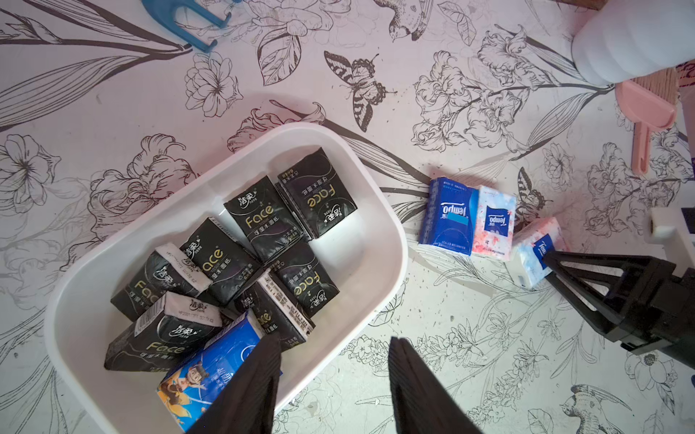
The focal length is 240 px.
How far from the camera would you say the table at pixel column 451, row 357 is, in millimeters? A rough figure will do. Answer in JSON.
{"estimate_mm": 279}

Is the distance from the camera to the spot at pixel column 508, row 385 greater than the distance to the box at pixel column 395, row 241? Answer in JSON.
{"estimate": true}

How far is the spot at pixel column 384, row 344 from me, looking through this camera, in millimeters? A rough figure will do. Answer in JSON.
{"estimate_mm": 264}

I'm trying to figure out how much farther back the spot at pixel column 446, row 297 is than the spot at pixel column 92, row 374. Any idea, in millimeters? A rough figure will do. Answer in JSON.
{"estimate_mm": 122}

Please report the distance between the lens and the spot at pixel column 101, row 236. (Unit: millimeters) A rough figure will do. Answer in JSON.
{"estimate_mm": 218}

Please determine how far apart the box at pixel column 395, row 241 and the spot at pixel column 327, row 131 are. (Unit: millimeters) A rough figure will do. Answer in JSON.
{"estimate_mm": 106}

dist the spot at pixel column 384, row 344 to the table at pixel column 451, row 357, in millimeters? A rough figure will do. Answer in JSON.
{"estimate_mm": 85}

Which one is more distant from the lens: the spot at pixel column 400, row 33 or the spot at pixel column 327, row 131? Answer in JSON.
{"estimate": "spot at pixel column 400, row 33"}

